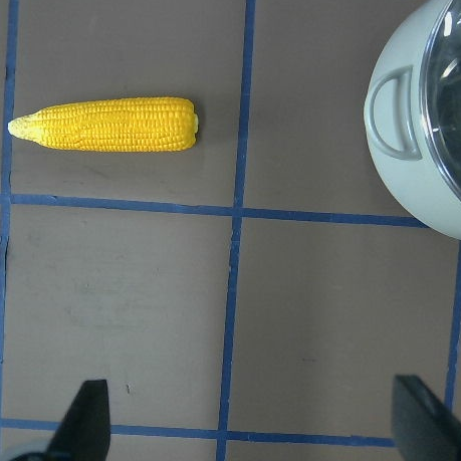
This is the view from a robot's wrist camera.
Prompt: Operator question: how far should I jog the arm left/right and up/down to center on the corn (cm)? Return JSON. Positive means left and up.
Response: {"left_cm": 10.8, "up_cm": 11.7}

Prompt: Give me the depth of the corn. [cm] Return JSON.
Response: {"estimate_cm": 43.3}

